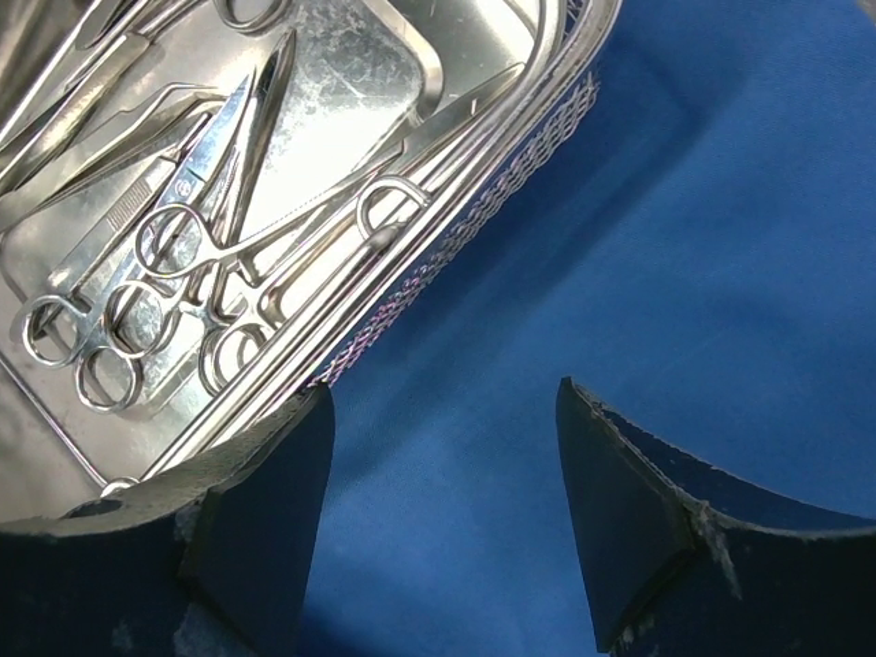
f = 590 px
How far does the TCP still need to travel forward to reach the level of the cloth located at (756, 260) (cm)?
4.4 centimeters.
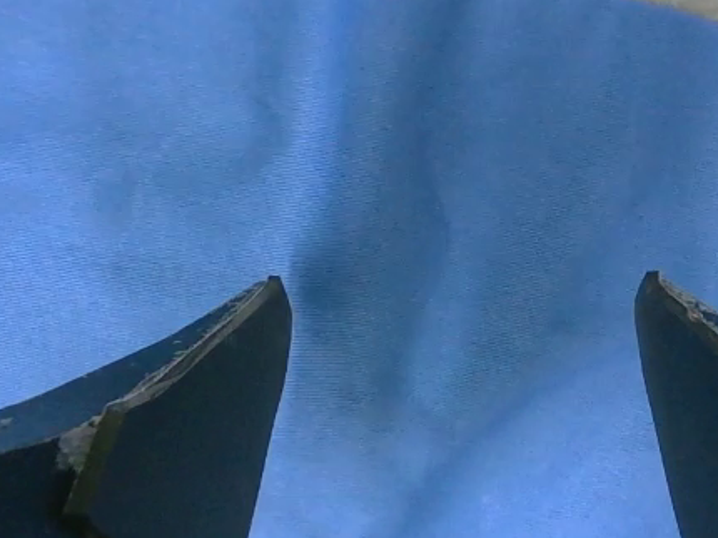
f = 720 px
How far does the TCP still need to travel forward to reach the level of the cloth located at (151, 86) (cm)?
3.3 centimeters.
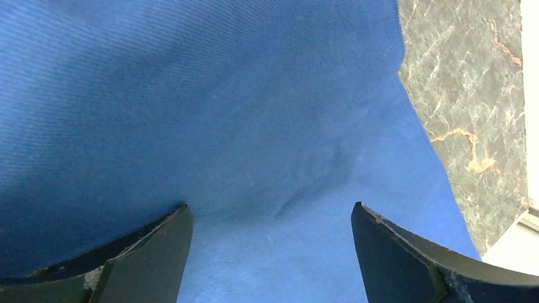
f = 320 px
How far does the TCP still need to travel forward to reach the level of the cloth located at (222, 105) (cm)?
2.9 centimeters.
